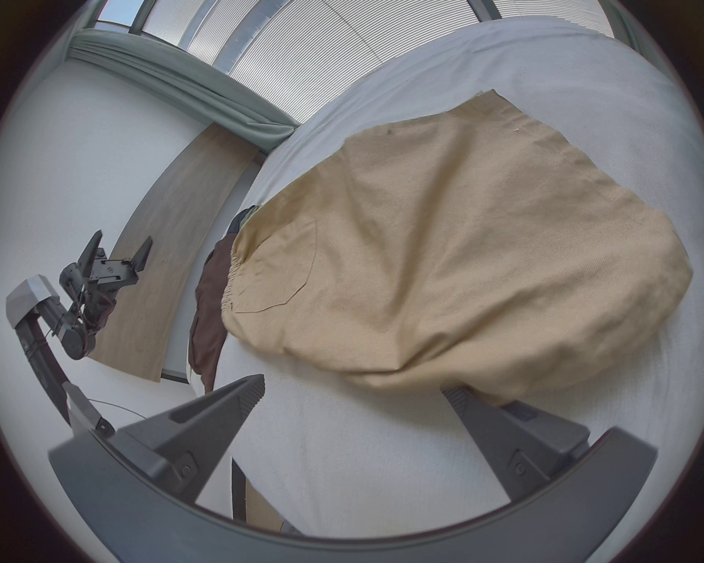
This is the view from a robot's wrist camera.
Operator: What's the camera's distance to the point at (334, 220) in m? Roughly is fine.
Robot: 0.19 m
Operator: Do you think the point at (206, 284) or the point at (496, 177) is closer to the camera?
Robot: the point at (496, 177)
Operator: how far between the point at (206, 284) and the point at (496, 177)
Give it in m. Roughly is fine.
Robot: 0.59 m
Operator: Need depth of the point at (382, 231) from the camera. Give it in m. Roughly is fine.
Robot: 0.14 m
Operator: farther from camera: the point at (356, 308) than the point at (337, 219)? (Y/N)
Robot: N
